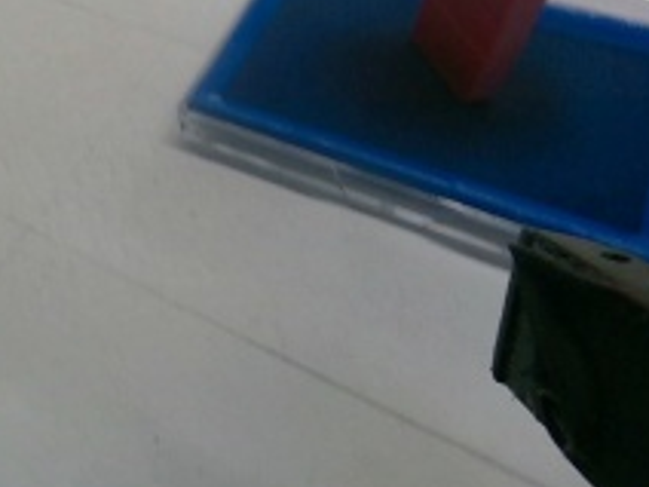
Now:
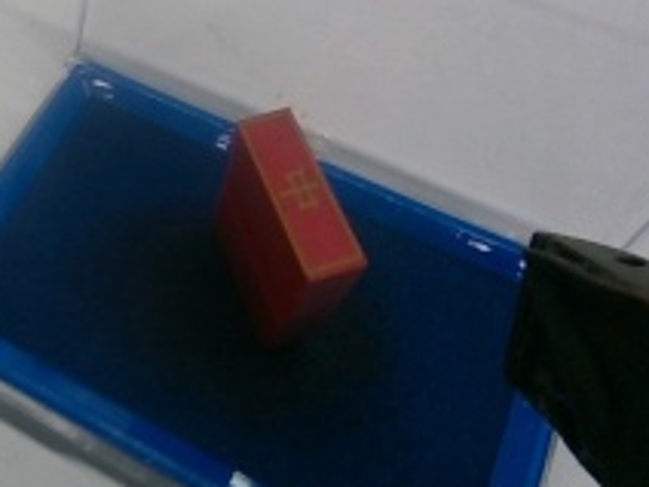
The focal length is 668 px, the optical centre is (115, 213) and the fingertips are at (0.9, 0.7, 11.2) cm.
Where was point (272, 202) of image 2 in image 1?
out of view
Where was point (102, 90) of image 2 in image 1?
out of view
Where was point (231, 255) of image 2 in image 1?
[429, 47]
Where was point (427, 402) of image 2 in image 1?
[594, 130]
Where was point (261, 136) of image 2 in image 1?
out of view
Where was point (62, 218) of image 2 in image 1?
[295, 41]
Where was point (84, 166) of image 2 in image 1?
[305, 9]
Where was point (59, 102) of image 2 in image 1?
out of view
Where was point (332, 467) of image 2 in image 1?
[528, 169]
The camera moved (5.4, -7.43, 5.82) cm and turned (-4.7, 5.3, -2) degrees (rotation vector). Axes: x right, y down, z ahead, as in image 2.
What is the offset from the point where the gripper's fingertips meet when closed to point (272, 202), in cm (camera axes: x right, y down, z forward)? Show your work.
Match in image 1: out of view, so can't triangulate
Depth ≈ 11.2 cm
Right of the camera = (x - centre x) * depth / focal length = (272 - 115) * 11.2 / 668 = 2.6 cm
Down from the camera = (y - centre y) * depth / focal length = (202 - 213) * 11.2 / 668 = -0.2 cm
Offset = (right, down, depth) - fingertips = (2.6, -0.2, 11.2) - (0.9, 0.7, 11.2) = (1.7, -0.9, 0.0) cm
Between the fingers? yes
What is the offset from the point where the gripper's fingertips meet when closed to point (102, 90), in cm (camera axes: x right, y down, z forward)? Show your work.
Match in image 1: out of view, so can't triangulate
Depth ≈ 17.4 cm
Right of the camera = (x - centre x) * depth / focal length = (102 - 115) * 17.4 / 668 = -0.3 cm
Down from the camera = (y - centre y) * depth / focal length = (90 - 213) * 17.4 / 668 = -3.2 cm
Offset = (right, down, depth) - fingertips = (-0.3, -3.2, 17.4) - (0.9, 0.7, 11.2) = (-1.2, -3.9, 6.2) cm
Between the fingers? no
